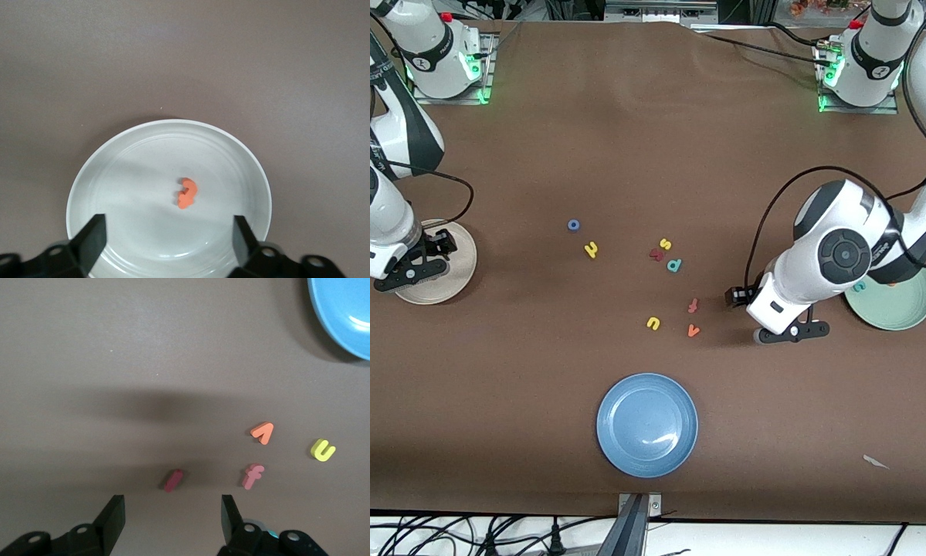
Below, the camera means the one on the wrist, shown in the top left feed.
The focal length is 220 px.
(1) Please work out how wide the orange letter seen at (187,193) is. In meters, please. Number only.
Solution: 0.018
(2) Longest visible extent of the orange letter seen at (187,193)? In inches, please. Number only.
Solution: 1.3
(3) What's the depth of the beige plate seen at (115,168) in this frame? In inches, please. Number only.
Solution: 8.5
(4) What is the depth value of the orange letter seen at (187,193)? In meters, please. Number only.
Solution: 0.228
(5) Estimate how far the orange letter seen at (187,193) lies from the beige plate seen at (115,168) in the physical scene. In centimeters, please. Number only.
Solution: 7.6
